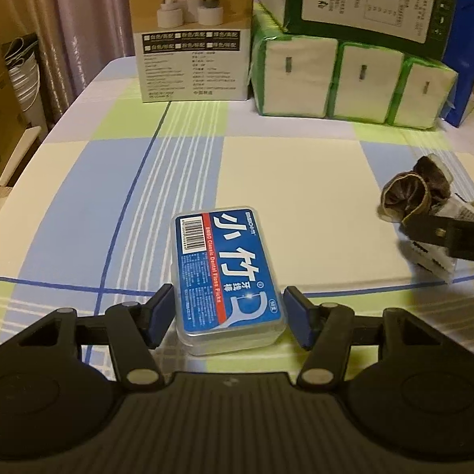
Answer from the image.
Jaw opening for the blue label?
1. 22 mm 2. 45 mm
2
Work out whether the beige product box at pixel (x=190, y=12) or the blue label is the more distant one.
1. the blue label 2. the beige product box
2
